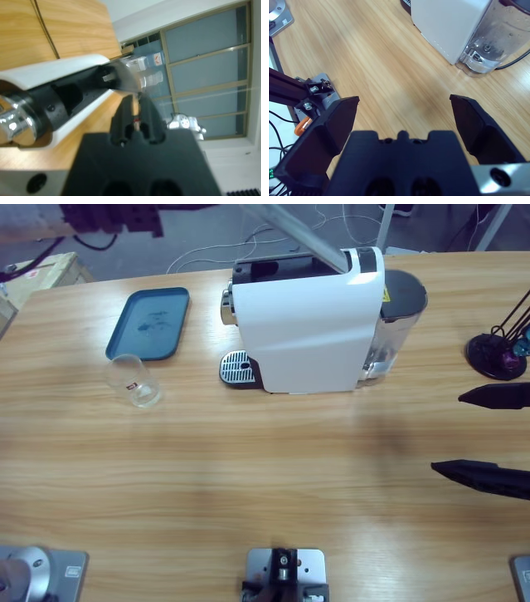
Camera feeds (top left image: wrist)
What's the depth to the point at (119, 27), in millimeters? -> ~2194 mm
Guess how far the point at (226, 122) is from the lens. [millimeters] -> ~2626 mm
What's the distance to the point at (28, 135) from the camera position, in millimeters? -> ~133 mm
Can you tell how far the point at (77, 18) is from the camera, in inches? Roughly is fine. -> ~20 in
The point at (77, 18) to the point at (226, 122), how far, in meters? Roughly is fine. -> ~3.19 m
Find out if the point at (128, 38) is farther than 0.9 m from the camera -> yes
